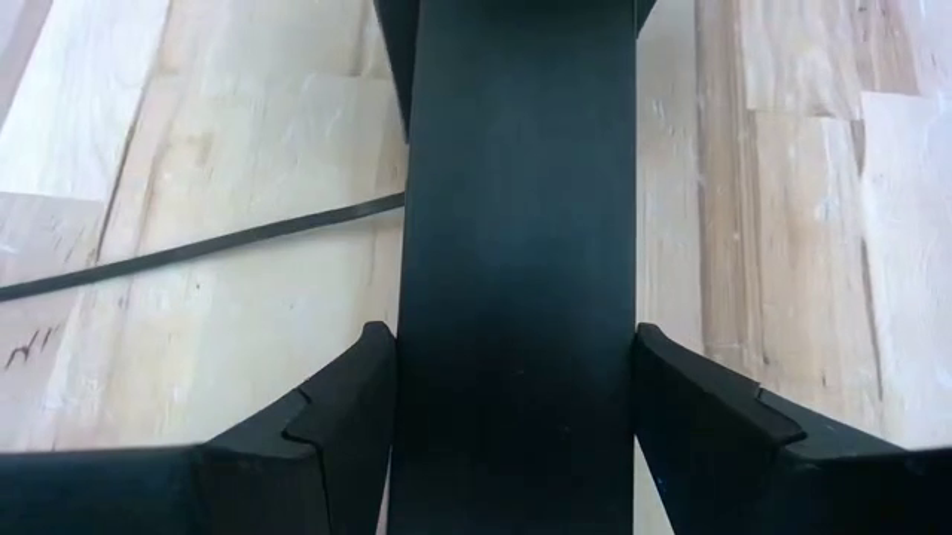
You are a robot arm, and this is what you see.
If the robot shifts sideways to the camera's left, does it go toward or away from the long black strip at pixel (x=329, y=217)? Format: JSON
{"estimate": "toward"}

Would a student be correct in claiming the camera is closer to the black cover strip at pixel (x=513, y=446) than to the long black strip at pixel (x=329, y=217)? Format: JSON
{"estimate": "yes"}

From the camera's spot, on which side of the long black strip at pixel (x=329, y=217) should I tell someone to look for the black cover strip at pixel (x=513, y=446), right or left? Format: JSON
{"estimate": "right"}

